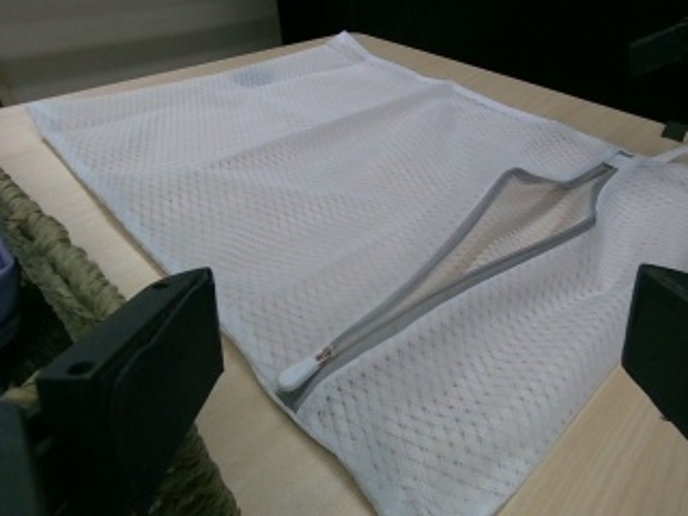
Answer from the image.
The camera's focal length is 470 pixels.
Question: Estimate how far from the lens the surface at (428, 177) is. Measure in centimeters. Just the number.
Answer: 37.6

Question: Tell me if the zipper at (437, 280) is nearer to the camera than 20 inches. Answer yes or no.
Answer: Yes

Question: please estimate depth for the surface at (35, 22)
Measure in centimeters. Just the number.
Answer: 126.6

